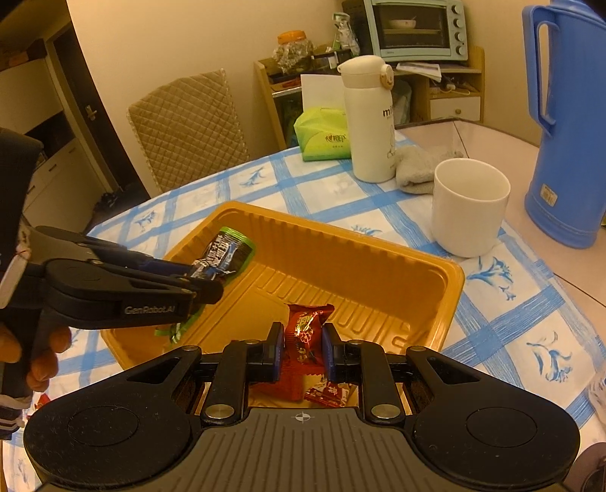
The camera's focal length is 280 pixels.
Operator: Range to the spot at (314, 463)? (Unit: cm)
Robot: 4.2 centimetres
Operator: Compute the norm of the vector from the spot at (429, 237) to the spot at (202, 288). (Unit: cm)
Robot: 25.2 centimetres
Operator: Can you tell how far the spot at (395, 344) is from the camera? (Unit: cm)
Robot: 23.1 centimetres
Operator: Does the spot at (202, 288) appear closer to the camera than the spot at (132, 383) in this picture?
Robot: No
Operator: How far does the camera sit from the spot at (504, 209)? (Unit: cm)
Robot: 22.3 centimetres
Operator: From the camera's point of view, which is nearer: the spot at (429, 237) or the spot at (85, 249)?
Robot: The spot at (85, 249)
